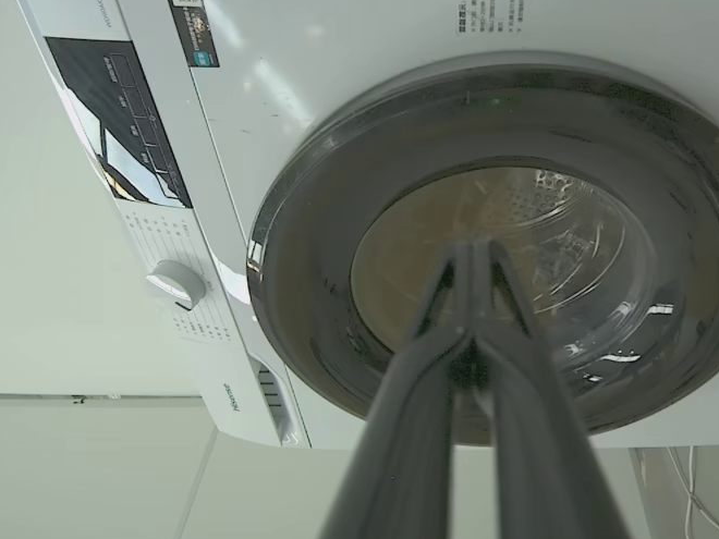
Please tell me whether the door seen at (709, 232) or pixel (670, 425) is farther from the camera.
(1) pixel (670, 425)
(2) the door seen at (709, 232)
(1) pixel (670, 425)
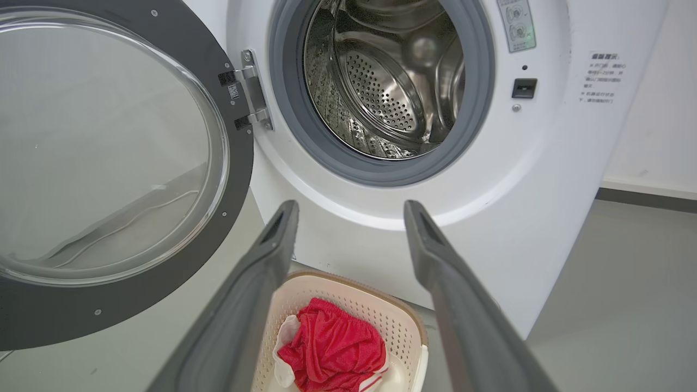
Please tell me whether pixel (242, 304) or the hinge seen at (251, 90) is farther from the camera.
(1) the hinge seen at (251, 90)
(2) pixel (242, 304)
(1) the hinge seen at (251, 90)
